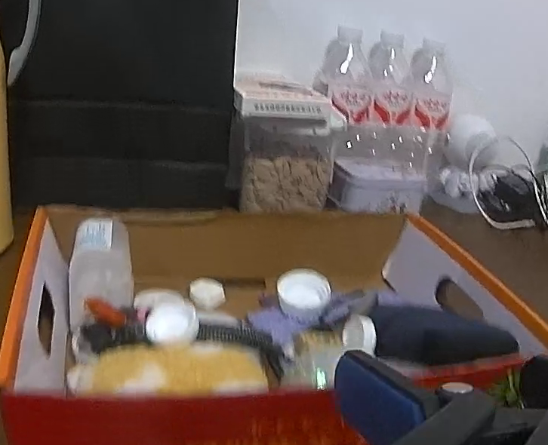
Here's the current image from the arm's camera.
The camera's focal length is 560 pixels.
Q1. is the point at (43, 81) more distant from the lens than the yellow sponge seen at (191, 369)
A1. yes

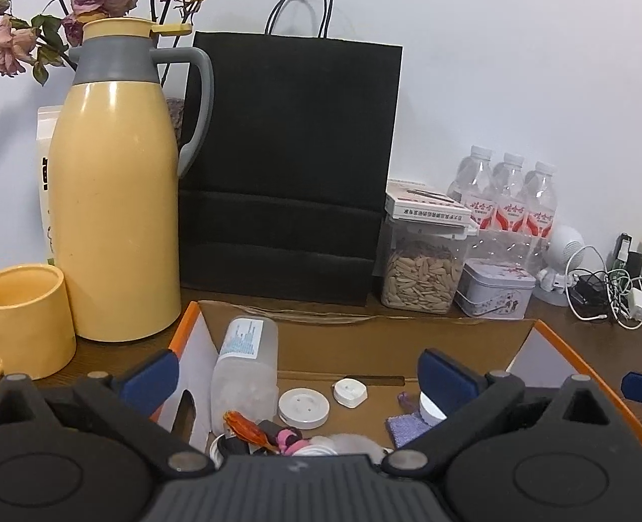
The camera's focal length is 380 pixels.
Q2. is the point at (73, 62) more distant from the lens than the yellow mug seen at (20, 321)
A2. yes

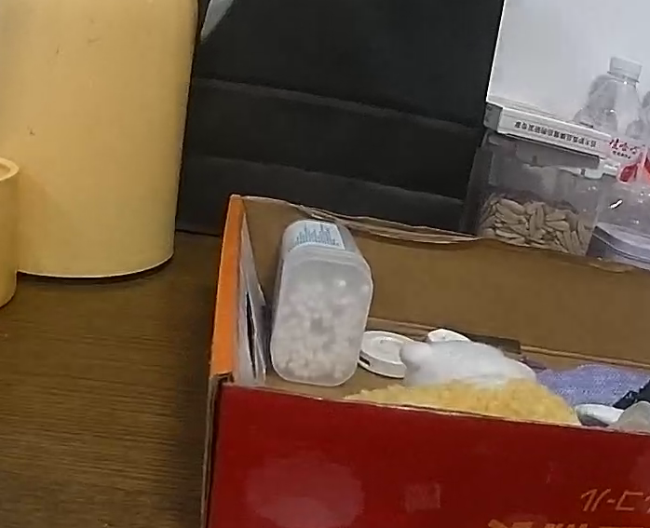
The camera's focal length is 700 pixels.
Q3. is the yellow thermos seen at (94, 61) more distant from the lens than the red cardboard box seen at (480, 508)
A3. yes

